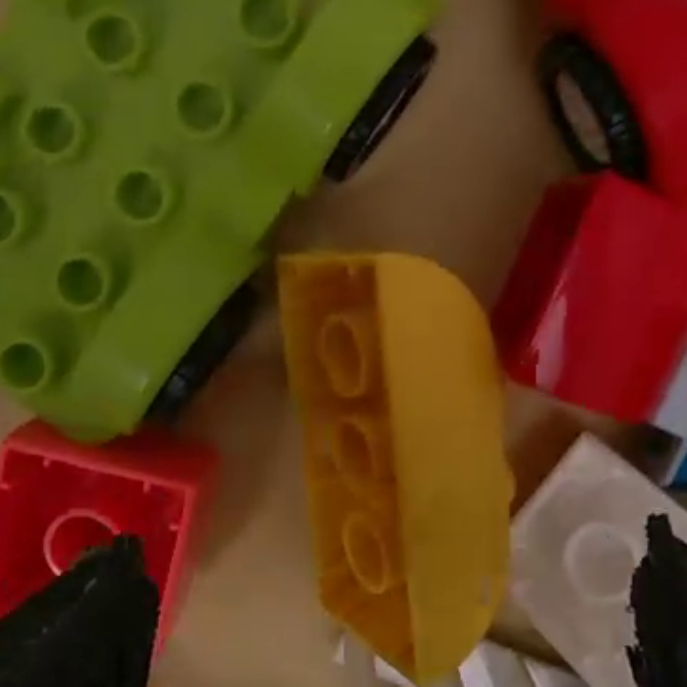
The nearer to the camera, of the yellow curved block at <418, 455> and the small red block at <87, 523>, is the yellow curved block.
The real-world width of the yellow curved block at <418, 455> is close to 3 cm.
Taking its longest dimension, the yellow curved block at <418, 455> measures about 6 cm.
